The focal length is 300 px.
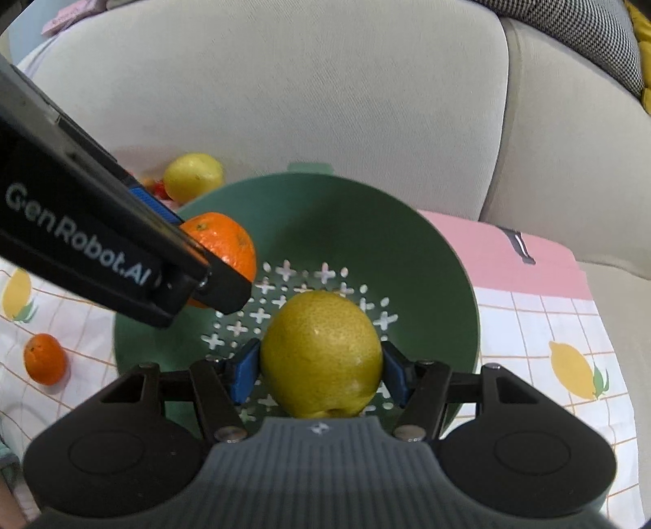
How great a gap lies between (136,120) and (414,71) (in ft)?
1.130

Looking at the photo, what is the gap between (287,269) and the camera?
0.831ft

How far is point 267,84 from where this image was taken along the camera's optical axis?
0.285 meters

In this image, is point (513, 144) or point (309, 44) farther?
point (513, 144)

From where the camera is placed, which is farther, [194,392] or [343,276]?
[343,276]

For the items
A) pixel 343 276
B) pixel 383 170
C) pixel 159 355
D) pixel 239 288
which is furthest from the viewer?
pixel 383 170

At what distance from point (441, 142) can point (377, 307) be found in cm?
20.6

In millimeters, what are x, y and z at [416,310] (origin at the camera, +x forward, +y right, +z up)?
(198, 61, -24)

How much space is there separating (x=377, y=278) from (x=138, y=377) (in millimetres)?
183

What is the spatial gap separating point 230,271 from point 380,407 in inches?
4.80

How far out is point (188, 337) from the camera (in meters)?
0.199

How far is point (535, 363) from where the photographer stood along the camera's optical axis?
20.6cm

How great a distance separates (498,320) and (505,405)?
0.203 meters

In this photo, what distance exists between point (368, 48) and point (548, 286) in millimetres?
317

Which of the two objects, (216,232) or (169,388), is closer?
(169,388)

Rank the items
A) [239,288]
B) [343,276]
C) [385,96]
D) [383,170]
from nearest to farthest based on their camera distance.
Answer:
[239,288] < [343,276] < [385,96] < [383,170]

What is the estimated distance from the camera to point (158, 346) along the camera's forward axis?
0.547ft

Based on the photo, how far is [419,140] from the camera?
0.304m

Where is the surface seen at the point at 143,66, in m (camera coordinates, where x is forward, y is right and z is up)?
(0.272, -0.233, 0.267)

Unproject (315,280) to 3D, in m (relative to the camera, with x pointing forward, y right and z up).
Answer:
(0.250, -0.008, -0.004)

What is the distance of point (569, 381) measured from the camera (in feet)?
0.627

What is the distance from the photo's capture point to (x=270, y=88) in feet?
0.942

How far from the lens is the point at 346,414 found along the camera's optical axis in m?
0.114
